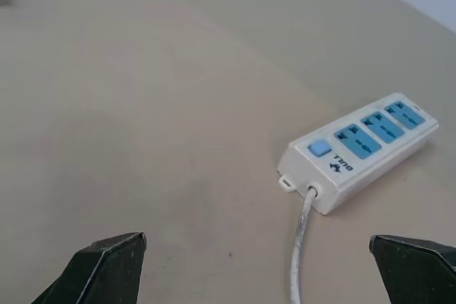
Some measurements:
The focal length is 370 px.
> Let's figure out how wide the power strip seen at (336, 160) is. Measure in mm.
57
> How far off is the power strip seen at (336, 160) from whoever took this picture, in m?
0.278
